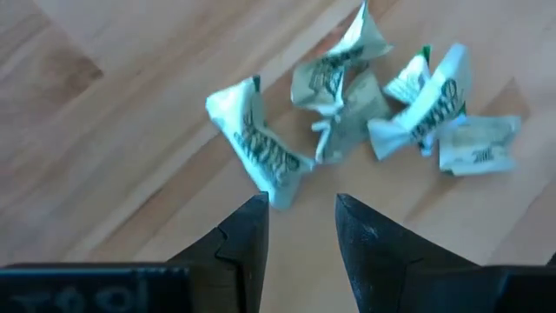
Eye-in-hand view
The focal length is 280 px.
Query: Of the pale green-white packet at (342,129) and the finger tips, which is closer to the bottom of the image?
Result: the finger tips
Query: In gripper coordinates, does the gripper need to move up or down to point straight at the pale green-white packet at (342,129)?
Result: up
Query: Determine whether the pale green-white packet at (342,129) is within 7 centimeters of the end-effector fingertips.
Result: yes
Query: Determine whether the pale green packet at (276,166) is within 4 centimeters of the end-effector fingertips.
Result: yes
